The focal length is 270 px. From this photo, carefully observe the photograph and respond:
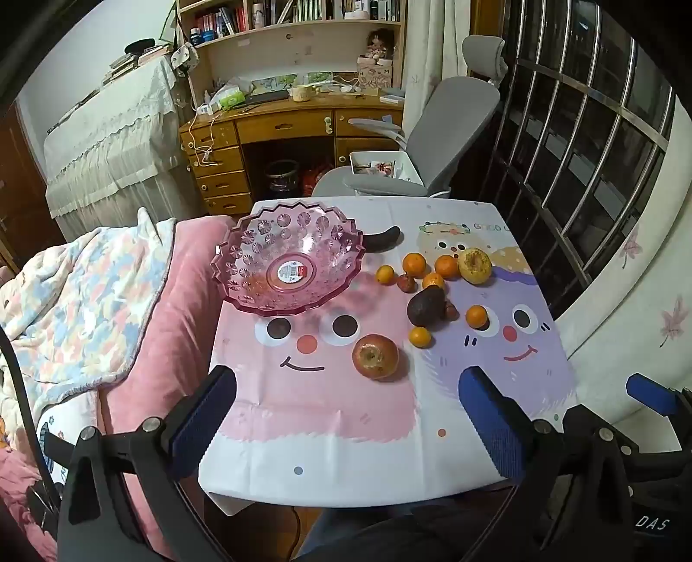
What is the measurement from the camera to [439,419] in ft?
1.153

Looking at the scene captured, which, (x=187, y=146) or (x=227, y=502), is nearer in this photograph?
(x=227, y=502)

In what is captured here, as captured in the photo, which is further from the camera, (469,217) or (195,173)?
(195,173)

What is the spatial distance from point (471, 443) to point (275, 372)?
0.327 m

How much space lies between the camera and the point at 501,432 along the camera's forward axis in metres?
0.071

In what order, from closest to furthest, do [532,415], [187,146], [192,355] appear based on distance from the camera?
[532,415] → [192,355] → [187,146]

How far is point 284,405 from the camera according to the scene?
37.0cm

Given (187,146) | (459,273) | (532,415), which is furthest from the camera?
(187,146)

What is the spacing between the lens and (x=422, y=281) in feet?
1.574

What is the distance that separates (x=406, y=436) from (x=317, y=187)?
982 mm

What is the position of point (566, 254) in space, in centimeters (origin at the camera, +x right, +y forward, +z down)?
(55.5, 48.9, -9.8)

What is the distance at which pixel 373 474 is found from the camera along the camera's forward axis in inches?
12.18

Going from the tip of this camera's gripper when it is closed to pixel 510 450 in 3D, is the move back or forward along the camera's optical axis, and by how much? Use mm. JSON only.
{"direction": "back", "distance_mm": 67}

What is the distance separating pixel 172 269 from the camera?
27.83 inches

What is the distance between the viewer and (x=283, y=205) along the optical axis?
21.17 inches

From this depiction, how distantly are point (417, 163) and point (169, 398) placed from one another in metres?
1.094

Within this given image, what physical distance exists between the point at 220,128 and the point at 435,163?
1.064 metres

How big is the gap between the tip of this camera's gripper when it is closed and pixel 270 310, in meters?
0.277

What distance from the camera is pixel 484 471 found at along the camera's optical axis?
0.965ft

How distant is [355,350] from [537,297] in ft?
1.391

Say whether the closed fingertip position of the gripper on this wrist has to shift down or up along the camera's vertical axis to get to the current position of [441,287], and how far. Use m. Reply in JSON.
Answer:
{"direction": "up", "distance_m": 0.045}

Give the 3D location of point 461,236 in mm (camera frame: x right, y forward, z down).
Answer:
(275, 575, -134)

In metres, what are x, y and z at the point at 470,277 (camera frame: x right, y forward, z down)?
(0.241, 0.470, -0.031)

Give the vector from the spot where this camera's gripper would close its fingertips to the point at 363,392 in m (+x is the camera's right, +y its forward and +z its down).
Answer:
(0.028, 0.251, 0.114)

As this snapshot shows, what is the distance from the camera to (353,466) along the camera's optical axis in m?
0.316

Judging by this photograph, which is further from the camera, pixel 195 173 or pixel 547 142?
pixel 195 173

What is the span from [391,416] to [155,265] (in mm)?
811
